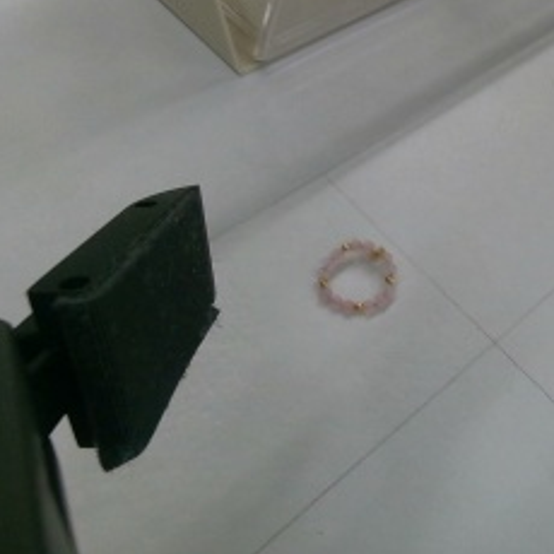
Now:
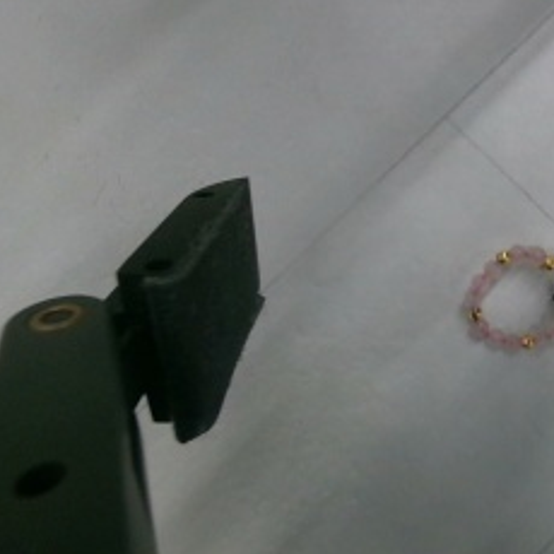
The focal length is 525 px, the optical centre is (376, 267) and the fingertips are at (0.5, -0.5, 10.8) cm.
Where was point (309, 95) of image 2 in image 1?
[235, 154]
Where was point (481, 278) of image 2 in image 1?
[329, 260]
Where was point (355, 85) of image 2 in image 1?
[267, 152]
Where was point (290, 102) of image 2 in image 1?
[221, 157]
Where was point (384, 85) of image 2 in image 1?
[286, 154]
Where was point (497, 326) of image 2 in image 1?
[337, 293]
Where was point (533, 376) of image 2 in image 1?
[368, 338]
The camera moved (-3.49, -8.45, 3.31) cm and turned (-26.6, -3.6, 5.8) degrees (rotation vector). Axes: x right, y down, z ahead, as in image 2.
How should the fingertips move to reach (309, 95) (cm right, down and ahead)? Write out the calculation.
Same point in image 1: (235, 154)
Lens distortion: small
With the camera's turn undone = (235, 154) rotated by (26.6, 3.6, -5.8) degrees = (214, -130)
Disparity in y = -130 - 95 = -225 px
Pixels from centre = -130 - 267 = -397 px
Depth = (focal length × move down - pixels from centre × move ahead) / disparity = (525 × (-8.45) - (-397) × 3.31) / (-225) = (-4436.25 - (-1314.07)) / (-225) = -3122.18 / (-225) = 13.9 cm
Right of the camera = (x - centre x) × depth / focal length = (309 - 376) × 13.9 / 525 = -1.8 cm
Down from the camera = (y - centre y) × depth / focal length = (95 - 267) × 13.9 / 525 = -4.6 cm
From the fingertips = (right, down, depth) - fingertips = (-1.8, -4.6, 13.9) - (0.5, -0.5, 10.8) = (-2.3, -4.1, 3.1) cm
Between the fingers? no
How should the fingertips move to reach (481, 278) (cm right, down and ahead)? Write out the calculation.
Same point in image 1: (329, 260)
Lens distortion: small
With the camera's turn undone = (329, 260) rotated by (26.6, 3.6, -5.8) degrees = (345, 0)
Disparity in y = 0 - 278 = -278 px
Pixels from centre = 0 - 267 = -267 px
Depth = (focal length × move down - pixels from centre × move ahead) / disparity = (525 × (-8.45) - (-267) × 3.31) / (-278) = (-4436.25 - (-883.77)) / (-278) = -3552.48 / (-278) = 12.8 cm
Right of the camera = (x - centre x) × depth / focal length = (481 - 376) × 12.8 / 525 = 2.6 cm
Down from the camera = (y - centre y) × depth / focal length = (278 - 267) × 12.8 / 525 = 0.3 cm
From the fingertips = (right, down, depth) - fingertips = (2.6, 0.3, 12.8) - (0.5, -0.5, 10.8) = (2.1, 0.8, 2.0) cm
Between the fingers? no
